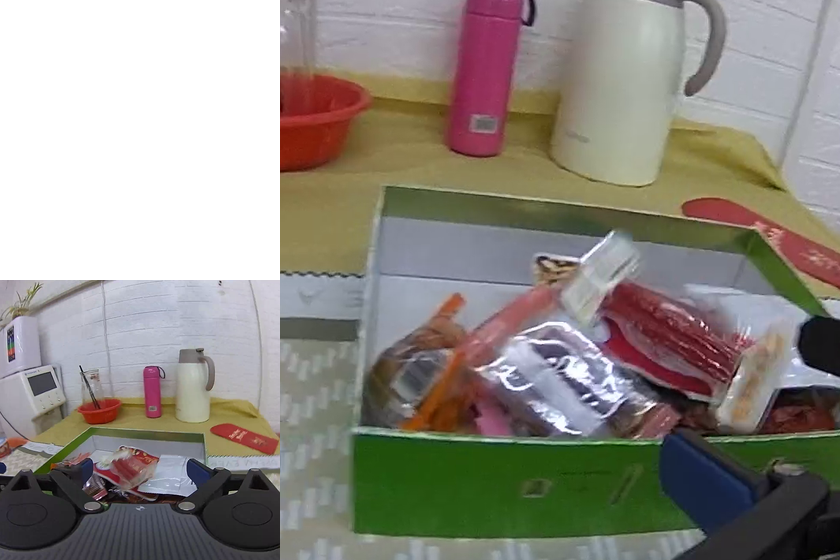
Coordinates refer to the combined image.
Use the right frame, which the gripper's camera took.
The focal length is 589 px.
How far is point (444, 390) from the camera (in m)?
0.232
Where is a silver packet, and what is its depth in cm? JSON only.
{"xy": [559, 374], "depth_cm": 25.7}
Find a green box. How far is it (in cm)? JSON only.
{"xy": [496, 480], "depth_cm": 22.0}
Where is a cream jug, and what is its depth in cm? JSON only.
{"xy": [626, 70], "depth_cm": 57.7}
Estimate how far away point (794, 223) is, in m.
0.637
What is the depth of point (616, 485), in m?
0.230
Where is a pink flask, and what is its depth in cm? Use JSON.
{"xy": [484, 66], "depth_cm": 59.6}
